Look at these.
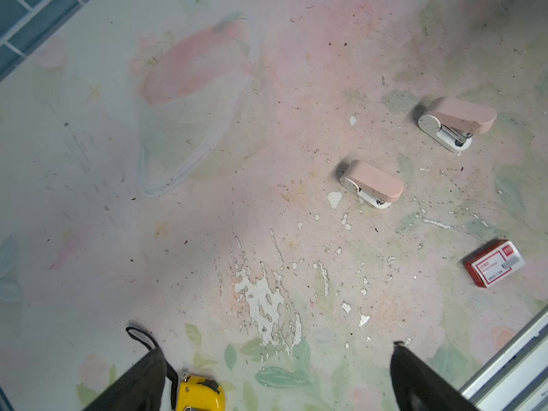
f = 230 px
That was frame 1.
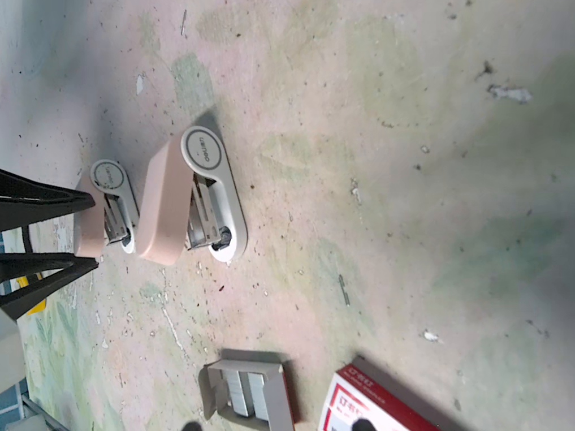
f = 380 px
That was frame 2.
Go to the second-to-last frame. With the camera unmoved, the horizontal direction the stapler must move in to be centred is left.
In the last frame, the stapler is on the left.
